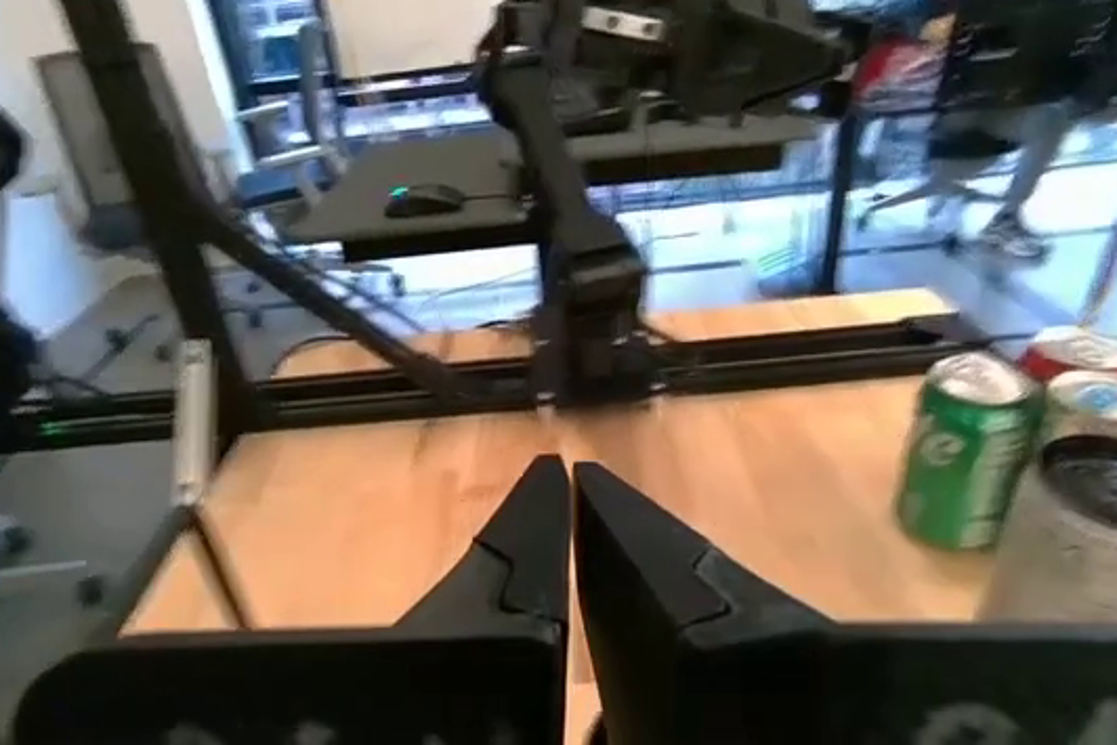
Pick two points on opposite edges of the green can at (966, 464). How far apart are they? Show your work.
Physical span ~ 13.4 cm
Opposite edges: (947, 548), (993, 354)
Span in pixels = sqrt((993 - 947)**2 + (548 - 354)**2) = 199 px
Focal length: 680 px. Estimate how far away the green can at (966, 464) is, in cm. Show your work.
Depth = focal length * physical span / span in pixels = 680 * 13.4 / 199 = 45.8 cm
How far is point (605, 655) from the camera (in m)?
0.082
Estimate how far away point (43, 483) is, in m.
2.029
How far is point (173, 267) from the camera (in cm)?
59.5
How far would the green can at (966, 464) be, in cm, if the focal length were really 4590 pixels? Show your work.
Depth = focal length * physical span / span in pixels = 4590 * 13.4 / 199 = 309.1 cm
